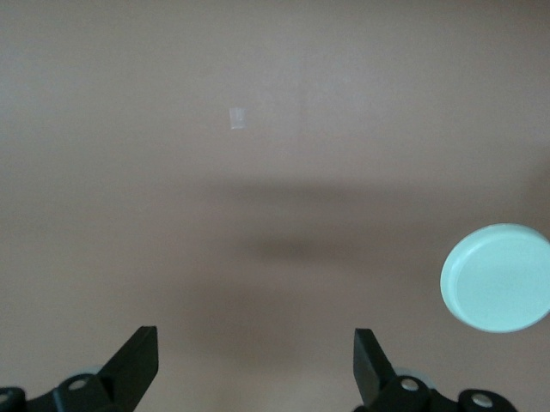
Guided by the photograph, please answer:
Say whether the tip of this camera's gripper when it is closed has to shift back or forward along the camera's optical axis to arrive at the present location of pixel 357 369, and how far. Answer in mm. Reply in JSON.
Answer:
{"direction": "back", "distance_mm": 20}

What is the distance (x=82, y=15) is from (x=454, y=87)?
541 millimetres

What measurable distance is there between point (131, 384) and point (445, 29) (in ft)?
1.719

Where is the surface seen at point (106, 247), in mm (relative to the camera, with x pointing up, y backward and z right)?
(-66, -572, -296)

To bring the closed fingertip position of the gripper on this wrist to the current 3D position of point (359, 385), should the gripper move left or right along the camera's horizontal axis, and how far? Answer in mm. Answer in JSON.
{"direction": "right", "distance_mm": 44}

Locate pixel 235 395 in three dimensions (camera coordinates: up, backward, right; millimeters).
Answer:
(-352, -627, -81)

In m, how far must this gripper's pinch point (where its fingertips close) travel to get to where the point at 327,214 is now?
0.373

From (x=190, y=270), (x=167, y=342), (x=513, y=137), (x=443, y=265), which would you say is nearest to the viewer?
(x=513, y=137)

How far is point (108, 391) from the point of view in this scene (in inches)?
4.36

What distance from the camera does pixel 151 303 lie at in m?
0.593

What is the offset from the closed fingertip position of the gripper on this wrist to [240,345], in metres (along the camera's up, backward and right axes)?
(-0.183, -0.434, -0.057)

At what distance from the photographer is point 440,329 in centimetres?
55.8

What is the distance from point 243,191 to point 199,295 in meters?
0.204

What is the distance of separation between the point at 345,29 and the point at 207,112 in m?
0.227

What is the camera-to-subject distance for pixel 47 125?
525 millimetres

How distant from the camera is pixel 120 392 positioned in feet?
0.383

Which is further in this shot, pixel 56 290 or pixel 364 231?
pixel 56 290

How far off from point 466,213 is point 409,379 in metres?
0.471

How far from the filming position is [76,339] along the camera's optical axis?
628 mm

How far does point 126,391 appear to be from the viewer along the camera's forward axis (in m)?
0.121

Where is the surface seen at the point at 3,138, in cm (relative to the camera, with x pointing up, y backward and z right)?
(11.6, -53.7, -44.5)

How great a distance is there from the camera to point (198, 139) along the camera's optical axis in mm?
509

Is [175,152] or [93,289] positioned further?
[93,289]

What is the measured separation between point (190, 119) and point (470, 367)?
0.625 metres

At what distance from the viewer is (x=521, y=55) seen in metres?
0.443

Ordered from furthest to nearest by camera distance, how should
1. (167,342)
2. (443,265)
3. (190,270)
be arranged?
1. (167,342)
2. (190,270)
3. (443,265)

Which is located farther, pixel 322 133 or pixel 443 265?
pixel 443 265
